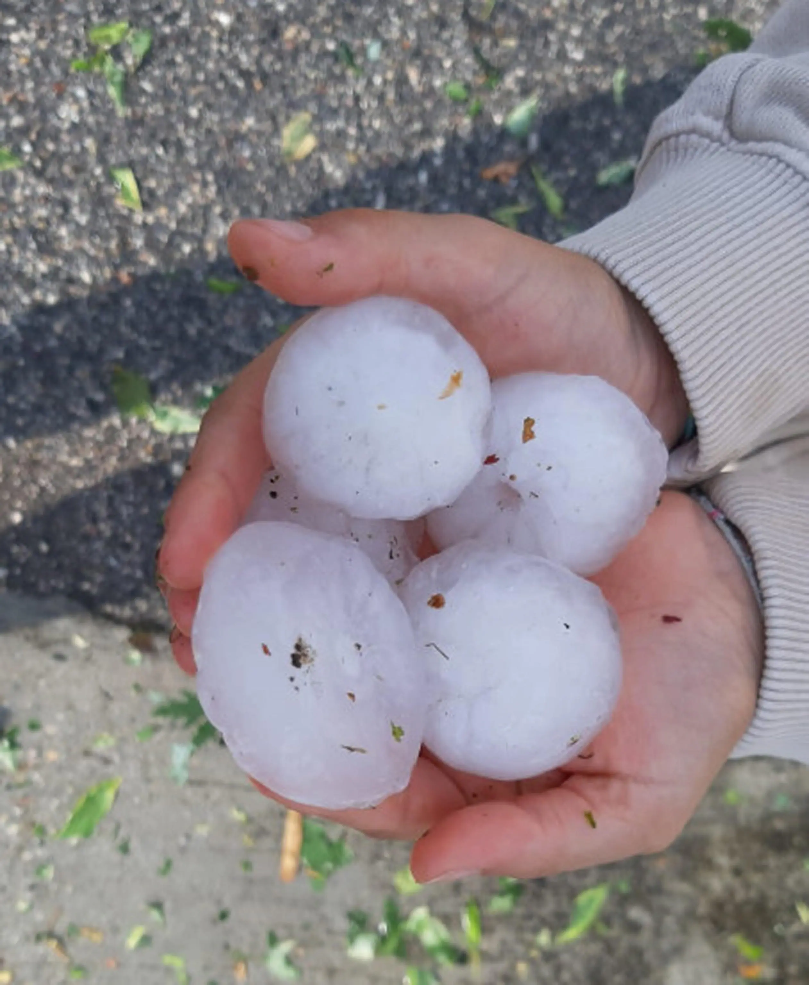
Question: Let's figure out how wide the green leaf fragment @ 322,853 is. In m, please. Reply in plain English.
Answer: About 0.014 meters across.

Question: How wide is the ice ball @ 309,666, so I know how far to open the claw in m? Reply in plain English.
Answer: That'd be about 0.043 meters.

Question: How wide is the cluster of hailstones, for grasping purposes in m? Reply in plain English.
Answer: The cluster of hailstones: about 0.095 meters.

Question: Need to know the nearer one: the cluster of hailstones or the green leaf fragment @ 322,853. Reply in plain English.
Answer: The cluster of hailstones.

